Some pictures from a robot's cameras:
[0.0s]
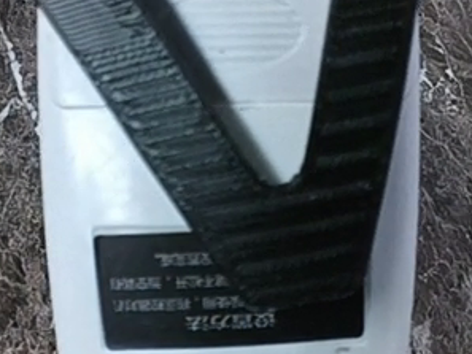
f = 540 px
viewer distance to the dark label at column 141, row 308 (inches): 2.8
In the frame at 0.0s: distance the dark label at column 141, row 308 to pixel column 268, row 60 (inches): 1.4
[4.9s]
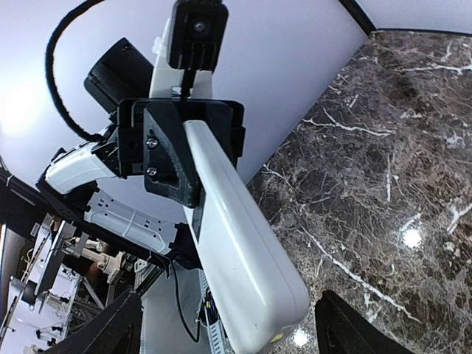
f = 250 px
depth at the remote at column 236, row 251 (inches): 3.3
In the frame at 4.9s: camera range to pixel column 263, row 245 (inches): 3.2
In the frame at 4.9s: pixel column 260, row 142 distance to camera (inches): 27.5
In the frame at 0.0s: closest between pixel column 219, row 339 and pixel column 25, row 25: pixel column 219, row 339
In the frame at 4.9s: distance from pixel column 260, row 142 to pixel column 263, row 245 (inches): 24.9
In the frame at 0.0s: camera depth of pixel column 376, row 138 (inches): 2.5
